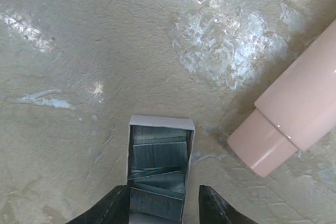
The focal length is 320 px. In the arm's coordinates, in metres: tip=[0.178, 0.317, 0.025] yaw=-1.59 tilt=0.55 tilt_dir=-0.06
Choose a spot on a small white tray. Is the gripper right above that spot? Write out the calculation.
Small white tray: at (160, 123)
Going straight down, the gripper lands at: (163, 191)
Gap right in the image ≈ -0.001 m
Gap up in the image ≈ 0.032 m
Image right, in the arm's axes = (cos(yaw), sin(yaw)) = (cos(-1.59), sin(-1.59)) = (-0.019, -1.000)
Image up, in the arm's axes = (-sin(yaw), cos(yaw)) = (1.000, -0.019)
Move = gap right · image right + gap up · image up = -0.001 · (-0.019, -1.000) + 0.032 · (1.000, -0.019) = (0.032, 0.000) m
New position = tip + move = (0.178, 0.317) + (0.032, 0.000) = (0.210, 0.317) m
Distance to move = √(0.032² + 0.000²) = 0.032 m
Lined up (within 0.02 m)? 0.032 ≥ 0.02, so no
